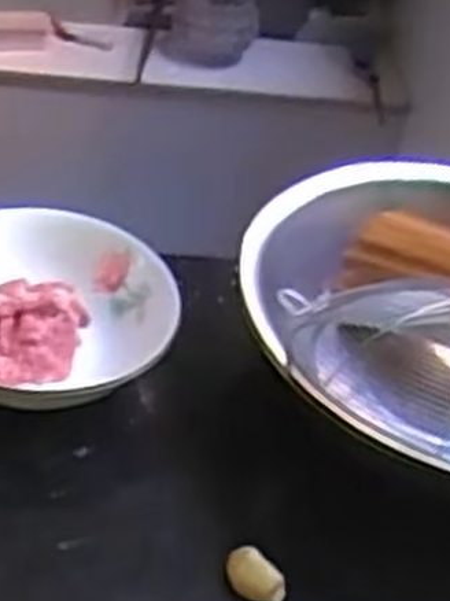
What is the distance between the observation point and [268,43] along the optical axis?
5.814ft

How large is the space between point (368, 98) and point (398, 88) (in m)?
0.072

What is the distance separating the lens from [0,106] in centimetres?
176.7

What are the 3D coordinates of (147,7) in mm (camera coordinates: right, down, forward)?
(-130, -491, 1829)

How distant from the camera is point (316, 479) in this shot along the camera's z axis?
2.164 ft

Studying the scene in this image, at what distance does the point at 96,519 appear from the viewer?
0.610 metres

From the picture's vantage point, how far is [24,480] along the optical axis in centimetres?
62.0

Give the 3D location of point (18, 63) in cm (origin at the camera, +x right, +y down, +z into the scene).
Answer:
(-32.5, -37.3, 170.0)

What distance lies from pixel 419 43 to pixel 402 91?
86mm

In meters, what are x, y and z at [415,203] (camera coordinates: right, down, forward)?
(0.127, -0.065, 0.757)

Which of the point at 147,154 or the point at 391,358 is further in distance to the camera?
the point at 147,154

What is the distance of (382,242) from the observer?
729 millimetres

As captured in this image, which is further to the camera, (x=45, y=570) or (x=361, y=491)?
(x=361, y=491)

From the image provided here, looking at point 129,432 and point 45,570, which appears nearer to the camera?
point 45,570

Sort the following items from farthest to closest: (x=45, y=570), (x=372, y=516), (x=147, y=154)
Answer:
(x=147, y=154)
(x=372, y=516)
(x=45, y=570)

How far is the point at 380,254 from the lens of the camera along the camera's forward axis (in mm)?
725

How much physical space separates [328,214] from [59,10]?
123.3 centimetres

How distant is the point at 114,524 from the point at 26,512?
49mm

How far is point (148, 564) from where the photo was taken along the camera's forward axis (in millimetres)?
593

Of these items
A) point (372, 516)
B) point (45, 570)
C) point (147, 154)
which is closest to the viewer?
point (45, 570)

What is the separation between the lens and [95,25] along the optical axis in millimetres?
1792

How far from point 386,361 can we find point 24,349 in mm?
227

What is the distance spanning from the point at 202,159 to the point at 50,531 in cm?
131.4
